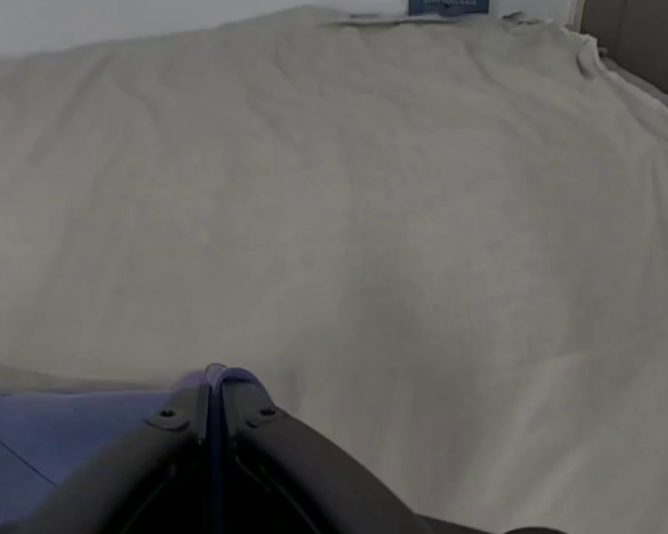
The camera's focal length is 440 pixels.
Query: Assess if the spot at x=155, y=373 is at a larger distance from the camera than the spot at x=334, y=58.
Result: No.
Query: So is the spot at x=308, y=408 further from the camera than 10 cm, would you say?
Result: Yes.
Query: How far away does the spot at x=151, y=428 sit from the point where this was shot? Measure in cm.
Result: 8.3
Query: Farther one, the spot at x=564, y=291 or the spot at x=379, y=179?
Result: spot at x=379, y=179
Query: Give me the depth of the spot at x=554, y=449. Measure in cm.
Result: 28.0
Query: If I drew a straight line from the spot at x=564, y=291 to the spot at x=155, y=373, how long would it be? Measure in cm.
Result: 33.5
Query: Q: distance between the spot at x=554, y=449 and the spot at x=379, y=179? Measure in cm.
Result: 29.1
